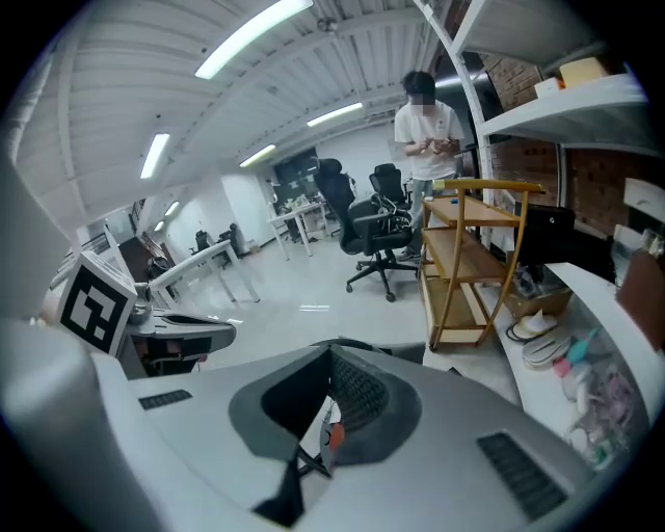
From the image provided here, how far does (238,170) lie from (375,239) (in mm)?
4866

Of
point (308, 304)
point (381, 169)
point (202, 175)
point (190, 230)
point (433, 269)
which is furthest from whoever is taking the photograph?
point (190, 230)

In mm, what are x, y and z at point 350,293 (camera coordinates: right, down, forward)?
(174, 190, 1383)

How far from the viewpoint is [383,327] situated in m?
0.952

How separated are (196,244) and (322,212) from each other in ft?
15.761

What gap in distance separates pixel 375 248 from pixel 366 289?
0.427 metres

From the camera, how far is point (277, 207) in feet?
8.098

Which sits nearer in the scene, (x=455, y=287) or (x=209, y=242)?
(x=455, y=287)

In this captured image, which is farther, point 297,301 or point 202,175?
point 202,175

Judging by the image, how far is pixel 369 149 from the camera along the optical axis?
3859 millimetres

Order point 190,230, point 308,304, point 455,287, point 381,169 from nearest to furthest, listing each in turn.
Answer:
point 455,287
point 308,304
point 381,169
point 190,230

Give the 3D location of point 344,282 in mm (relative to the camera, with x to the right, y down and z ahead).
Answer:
(135, 101, 1580)

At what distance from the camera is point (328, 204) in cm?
110.1

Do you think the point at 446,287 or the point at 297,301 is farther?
the point at 297,301

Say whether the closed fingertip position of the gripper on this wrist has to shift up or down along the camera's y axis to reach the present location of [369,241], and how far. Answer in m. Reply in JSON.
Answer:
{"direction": "up", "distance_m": 0.259}

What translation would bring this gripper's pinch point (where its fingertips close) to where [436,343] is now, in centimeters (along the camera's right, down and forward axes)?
(53.3, 30.2, 55.4)

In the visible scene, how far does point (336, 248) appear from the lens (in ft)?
8.328

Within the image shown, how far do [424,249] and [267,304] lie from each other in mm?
1562

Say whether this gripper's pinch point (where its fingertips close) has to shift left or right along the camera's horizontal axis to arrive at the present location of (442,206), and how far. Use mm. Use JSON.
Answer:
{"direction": "right", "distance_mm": 515}

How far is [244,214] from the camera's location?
159.86 inches

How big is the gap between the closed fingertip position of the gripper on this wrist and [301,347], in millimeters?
1021

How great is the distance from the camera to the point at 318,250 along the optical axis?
8.874 ft

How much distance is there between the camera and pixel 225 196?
3542 mm

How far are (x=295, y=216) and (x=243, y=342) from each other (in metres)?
1.815

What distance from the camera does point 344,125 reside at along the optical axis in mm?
3463

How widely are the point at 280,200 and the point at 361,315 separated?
2.345 m

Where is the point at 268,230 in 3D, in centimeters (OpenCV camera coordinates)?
(-203.2, -136.7, 484.3)
